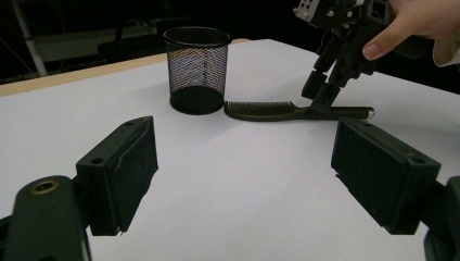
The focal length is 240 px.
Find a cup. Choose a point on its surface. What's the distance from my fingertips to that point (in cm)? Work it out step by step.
Where the fingertips would meet: pixel (250, 134), depth: about 11.2 cm
Cup: pixel (196, 85), depth: about 30.8 cm
Forward = object depth - fingertip depth = 30.8 - 11.2 = 19.6 cm
Right of the fingertips: about -5.3 cm
Down from the fingertips: about -6.1 cm
Total distance = sqrt(forward^2 + right^2 + down^2) = sqrt(19.6^2 + (-5.3)^2 + (-6.1)^2) = 21.2 cm
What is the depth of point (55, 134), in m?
0.276
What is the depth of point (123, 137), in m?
0.080
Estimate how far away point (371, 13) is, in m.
0.246
